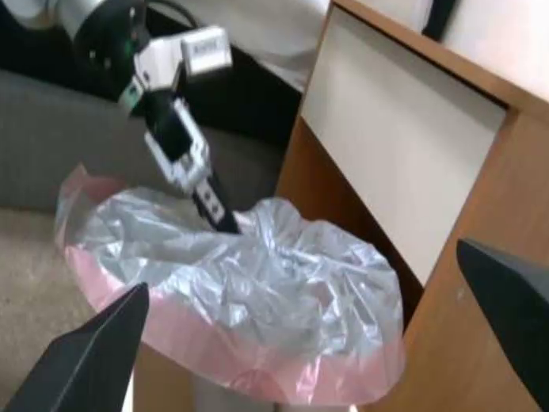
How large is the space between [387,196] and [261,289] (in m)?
0.24

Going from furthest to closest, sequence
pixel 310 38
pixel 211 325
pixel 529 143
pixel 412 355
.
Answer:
pixel 310 38 > pixel 412 355 > pixel 529 143 > pixel 211 325

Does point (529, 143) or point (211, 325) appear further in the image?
point (529, 143)

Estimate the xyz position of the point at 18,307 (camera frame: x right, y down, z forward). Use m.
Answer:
(-0.376, 0.113, 0.563)

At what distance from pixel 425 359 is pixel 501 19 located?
21.31 inches

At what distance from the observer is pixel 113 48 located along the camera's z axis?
311 mm

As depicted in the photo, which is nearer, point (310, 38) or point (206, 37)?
point (206, 37)

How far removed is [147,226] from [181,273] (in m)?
0.05

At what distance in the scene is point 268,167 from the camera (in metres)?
0.84

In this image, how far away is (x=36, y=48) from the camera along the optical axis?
0.62 metres

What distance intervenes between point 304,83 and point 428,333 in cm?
43.0

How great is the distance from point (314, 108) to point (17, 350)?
0.51 metres

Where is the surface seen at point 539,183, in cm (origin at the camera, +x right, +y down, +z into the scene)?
(24.8, -1.6, 35.4)

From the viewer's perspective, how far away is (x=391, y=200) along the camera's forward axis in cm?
44.4

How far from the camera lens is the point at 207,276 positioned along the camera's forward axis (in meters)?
0.25

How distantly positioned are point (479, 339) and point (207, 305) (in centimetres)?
34.5

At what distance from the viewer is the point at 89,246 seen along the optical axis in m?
0.24

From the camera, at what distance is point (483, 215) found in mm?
350

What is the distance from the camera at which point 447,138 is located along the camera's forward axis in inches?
14.85

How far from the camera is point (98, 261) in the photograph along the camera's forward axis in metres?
0.24

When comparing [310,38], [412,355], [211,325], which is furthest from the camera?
[310,38]

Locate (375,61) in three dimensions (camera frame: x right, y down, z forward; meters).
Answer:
(0.129, -0.138, 0.492)

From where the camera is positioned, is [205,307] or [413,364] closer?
[205,307]
